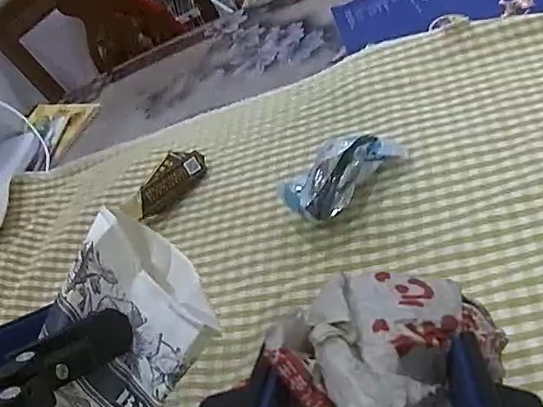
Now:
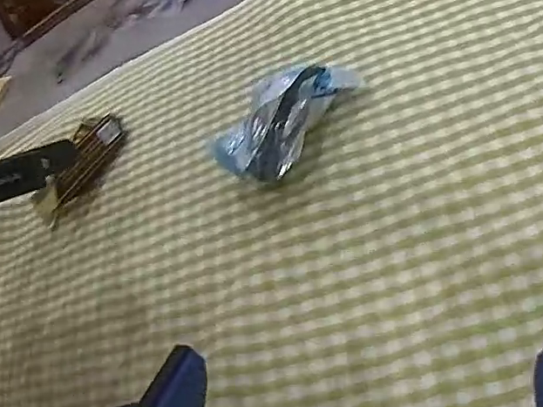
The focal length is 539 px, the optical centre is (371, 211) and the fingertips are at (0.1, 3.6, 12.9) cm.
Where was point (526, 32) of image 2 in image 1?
[541, 125]
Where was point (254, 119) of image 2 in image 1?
[317, 171]
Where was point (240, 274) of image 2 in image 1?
[289, 289]
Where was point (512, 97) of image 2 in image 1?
[520, 175]
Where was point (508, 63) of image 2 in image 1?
[522, 148]
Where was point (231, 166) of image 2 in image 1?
[294, 205]
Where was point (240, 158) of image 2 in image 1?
[302, 199]
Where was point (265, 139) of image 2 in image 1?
[324, 187]
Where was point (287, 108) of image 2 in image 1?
[343, 165]
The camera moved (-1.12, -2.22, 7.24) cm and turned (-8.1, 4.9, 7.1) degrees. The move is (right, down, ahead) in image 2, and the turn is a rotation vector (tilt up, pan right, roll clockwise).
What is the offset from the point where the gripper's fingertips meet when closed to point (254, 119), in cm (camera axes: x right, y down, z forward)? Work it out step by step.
Same point in image 1: (317, 171)
Lens distortion: too large to triangulate
Depth ≈ 27.1 cm
Right of the camera ≈ -6.0 cm
Down from the camera ≈ -4.8 cm
Offset = (right, down, depth) − fingertips = (-6.0, -4.8, 27.1) − (0.1, 3.6, 12.9) = (-6.1, -8.4, 14.2) cm
Between the fingers? no
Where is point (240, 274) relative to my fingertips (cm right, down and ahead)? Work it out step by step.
Same point in image 1: (289, 289)
Lens distortion: small
With the camera's turn undone = (289, 289) rotated by (8.1, -4.9, -7.1) degrees = (248, 225)
Parallax in y = 225 − 274 = -49 px
Pixels from centre = 225 − 211 = 14 px
Depth = (focal length × move down − pixels from centre × move ahead) / parallax = (539 × (-2.22) − 14 × 7.24) / (-49) = (-1196.58 − 101.36) / (-49) = -1297.94 / (-49) = 26.5 cm
Right of the camera ≈ -6.6 cm
Down from the camera ≈ 3.2 cm
Offset = (right, down, depth) − fingertips = (-6.6, 3.2, 26.5) − (0.1, 3.6, 12.9) = (-6.7, -0.4, 13.6) cm
Between the fingers? no
